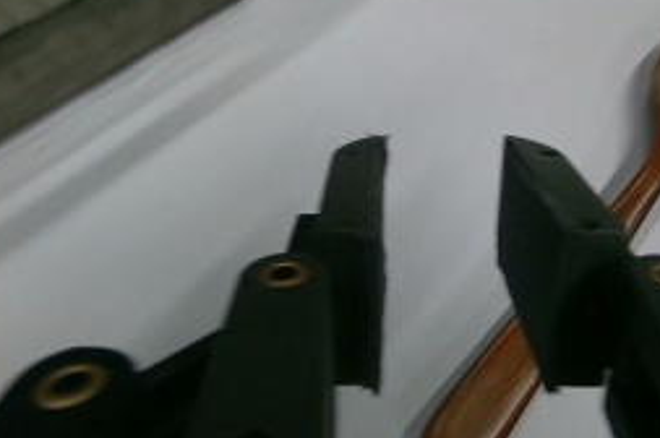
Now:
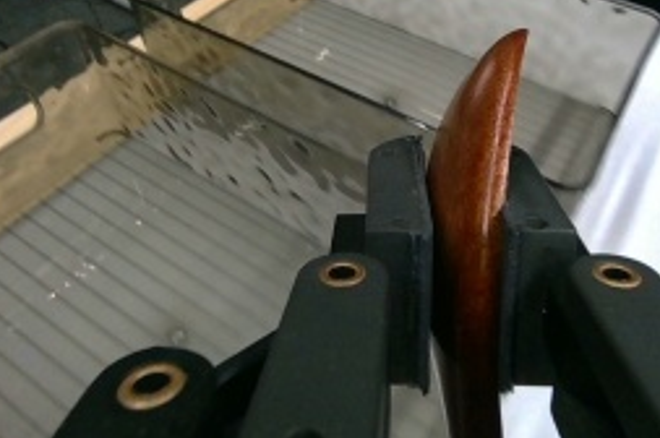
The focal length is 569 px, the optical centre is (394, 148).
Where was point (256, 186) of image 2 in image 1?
out of view
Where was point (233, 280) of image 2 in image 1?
out of view
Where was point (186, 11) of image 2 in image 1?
out of view
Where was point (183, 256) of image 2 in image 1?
out of view
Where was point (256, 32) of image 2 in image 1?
out of view
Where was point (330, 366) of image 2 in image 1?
on the gripper
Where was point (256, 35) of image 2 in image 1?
out of view
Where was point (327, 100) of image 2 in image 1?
out of view
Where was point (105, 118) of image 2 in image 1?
out of view
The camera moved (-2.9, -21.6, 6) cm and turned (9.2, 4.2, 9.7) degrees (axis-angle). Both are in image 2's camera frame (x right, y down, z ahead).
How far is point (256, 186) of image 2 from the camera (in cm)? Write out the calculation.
Same point in image 1: out of view, so can't triangulate
Depth ≈ 28.8 cm
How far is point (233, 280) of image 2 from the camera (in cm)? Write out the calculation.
Same point in image 1: out of view, so can't triangulate
Depth ≈ 27.0 cm
